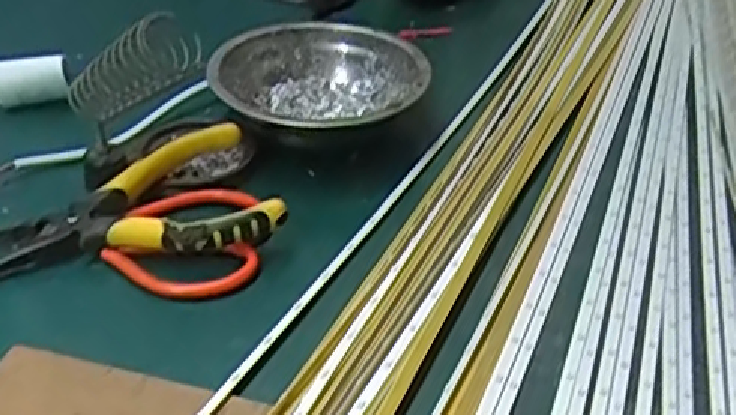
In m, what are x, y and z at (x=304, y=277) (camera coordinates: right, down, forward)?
(-0.030, 0.033, 0.414)

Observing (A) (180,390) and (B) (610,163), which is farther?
(B) (610,163)

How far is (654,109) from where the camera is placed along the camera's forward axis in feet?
1.747

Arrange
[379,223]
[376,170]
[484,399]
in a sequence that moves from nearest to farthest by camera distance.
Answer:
[484,399] → [379,223] → [376,170]

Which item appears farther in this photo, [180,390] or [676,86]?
[676,86]

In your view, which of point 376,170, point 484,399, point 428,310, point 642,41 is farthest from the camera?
point 642,41

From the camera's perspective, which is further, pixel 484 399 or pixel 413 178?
pixel 413 178

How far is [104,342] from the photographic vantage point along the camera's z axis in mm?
386

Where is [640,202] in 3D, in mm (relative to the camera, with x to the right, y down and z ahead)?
(146, -3, 460)

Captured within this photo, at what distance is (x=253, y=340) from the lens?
382mm

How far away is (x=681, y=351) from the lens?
37.7cm

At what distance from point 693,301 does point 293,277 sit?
0.189m

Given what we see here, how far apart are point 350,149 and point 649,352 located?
0.208m

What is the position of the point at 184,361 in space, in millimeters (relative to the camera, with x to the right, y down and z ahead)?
(-79, 66, 376)

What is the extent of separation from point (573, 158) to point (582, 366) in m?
0.159

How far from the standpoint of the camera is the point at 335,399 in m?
0.350

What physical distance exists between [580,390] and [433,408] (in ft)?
0.207

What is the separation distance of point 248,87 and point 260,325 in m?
0.190

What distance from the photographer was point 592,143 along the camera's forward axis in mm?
499

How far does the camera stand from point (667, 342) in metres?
0.380

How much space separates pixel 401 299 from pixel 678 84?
26.8cm

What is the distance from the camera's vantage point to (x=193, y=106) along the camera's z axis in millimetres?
497

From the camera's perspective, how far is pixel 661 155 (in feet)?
1.611
